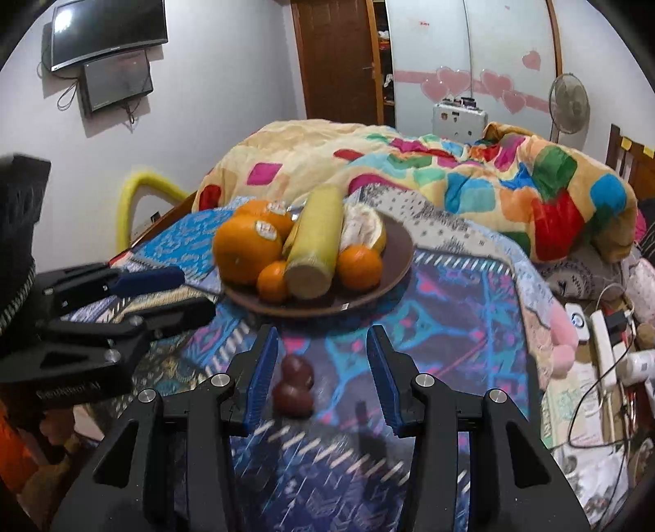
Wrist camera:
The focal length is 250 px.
Prompt: Give the depth of the spot at pixel column 159, row 335 relative to the camera. In centimetres, please. Leave out the unit.
Response: 10.4

Prompt: Range to the spot at pixel column 215, row 180? In centimetres, please. Leave out the unit.
Response: 70.7

Prompt: Looking at this photo, is the patterned cloth located at column 450, row 327 farther from the camera than the spot at pixel column 353, row 61? (Y/N)
Response: N

Prompt: Estimate the distance between the camera and the spot at pixel column 165, row 137. In centimetres, please. Leave out the unit.
Response: 111.0

Prompt: Which one is farther, camera-wise: the spot at pixel column 435, row 153 or the spot at pixel column 440, row 210?
Response: spot at pixel column 435, row 153

